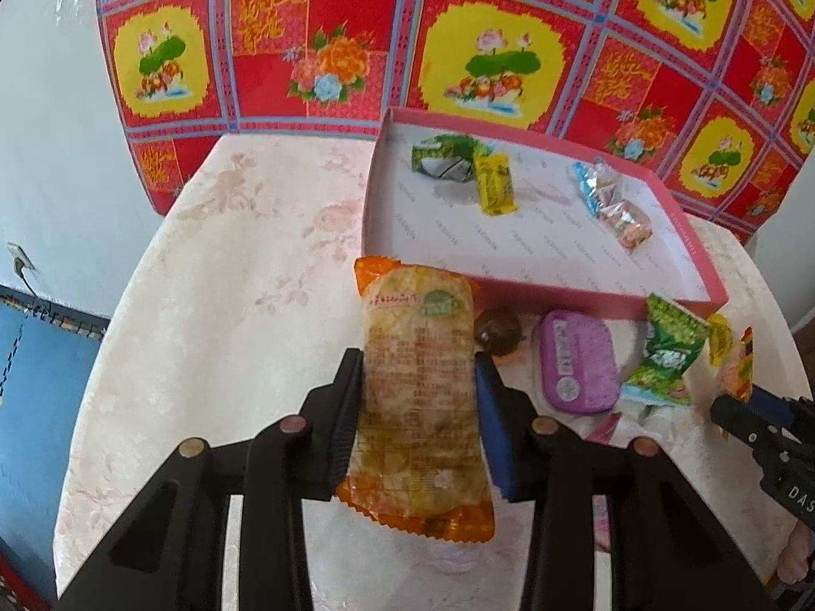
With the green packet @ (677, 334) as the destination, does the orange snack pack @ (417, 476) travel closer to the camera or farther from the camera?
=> farther
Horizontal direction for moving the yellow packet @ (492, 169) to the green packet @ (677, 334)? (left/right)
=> right
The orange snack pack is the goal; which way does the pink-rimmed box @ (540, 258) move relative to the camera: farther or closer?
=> closer
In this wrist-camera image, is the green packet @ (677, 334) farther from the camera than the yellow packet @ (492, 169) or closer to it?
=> closer
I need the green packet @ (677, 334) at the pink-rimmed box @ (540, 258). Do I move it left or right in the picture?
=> left
